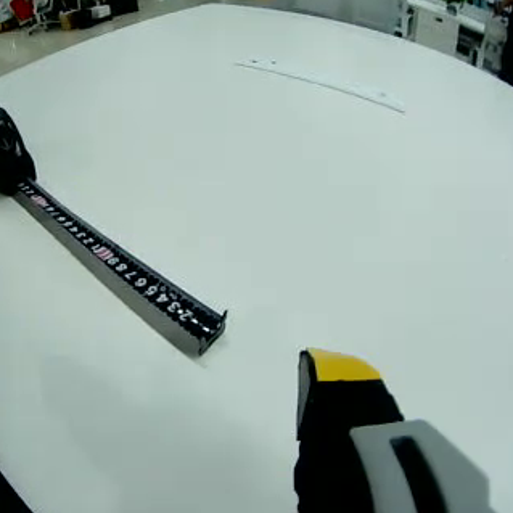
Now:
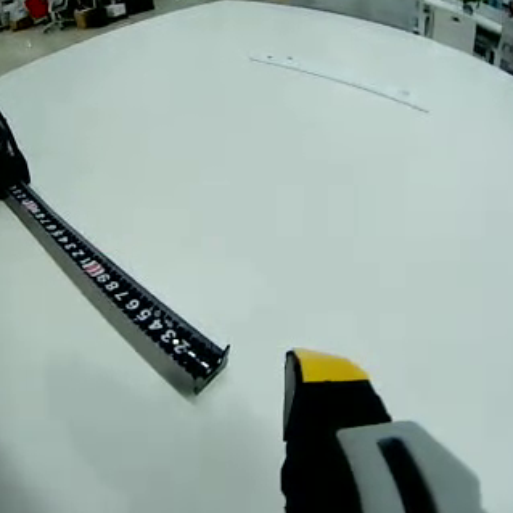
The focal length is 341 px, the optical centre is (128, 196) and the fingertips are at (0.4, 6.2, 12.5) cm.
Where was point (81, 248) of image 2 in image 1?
[90, 236]
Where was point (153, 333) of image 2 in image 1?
[160, 305]
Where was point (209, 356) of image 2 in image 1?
[209, 321]
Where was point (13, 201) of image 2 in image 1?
[22, 197]
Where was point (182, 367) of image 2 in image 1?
[187, 331]
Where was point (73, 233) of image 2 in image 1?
[81, 224]
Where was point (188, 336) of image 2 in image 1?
[191, 306]
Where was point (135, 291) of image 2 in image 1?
[143, 271]
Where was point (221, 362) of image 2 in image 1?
[220, 326]
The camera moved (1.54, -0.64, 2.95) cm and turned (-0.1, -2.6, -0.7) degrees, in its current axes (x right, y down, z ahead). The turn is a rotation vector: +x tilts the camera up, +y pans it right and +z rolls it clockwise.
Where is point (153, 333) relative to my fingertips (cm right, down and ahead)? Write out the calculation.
In image 1: (160, 305)
Lens distortion: too large to triangulate
Depth ≈ 17.4 cm
Right of the camera ≈ 1.4 cm
Down from the camera ≈ 7.4 cm
Offset = (right, down, depth) − fingertips = (1.4, 7.4, 17.4) − (0.4, 6.2, 12.5) = (1.0, 1.2, 4.9) cm
Between the fingers? no
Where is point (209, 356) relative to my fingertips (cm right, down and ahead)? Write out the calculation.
In image 1: (209, 321)
Lens distortion: too large to triangulate
Depth ≈ 15.4 cm
Right of the camera ≈ 4.1 cm
Down from the camera ≈ 8.0 cm
Offset = (right, down, depth) − fingertips = (4.1, 8.0, 15.4) − (0.4, 6.2, 12.5) = (3.7, 1.8, 2.9) cm
Between the fingers? no
